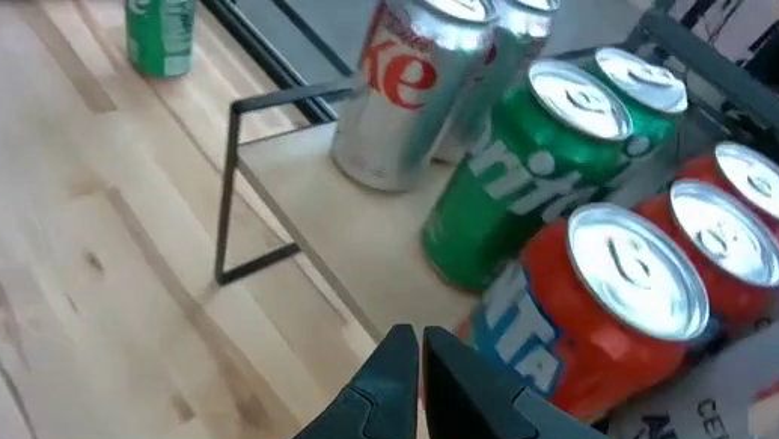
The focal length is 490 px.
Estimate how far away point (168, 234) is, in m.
0.427
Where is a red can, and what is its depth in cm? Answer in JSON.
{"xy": [736, 168], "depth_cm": 24.0}
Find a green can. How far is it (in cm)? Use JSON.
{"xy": [544, 153], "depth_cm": 21.8}
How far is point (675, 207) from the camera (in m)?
0.200
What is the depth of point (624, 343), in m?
0.152
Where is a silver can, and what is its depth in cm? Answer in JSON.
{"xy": [531, 30], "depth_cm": 28.6}
